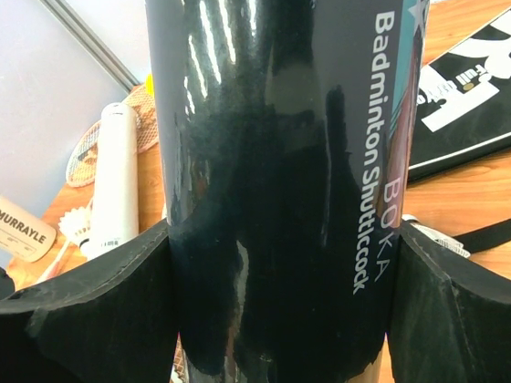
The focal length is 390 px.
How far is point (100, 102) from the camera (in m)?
0.974
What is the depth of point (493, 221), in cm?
35.7
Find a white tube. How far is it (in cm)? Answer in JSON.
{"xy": [116, 187], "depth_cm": 60.1}
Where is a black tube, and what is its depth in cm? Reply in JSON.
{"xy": [287, 32], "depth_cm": 7.3}
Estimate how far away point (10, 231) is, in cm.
64.2
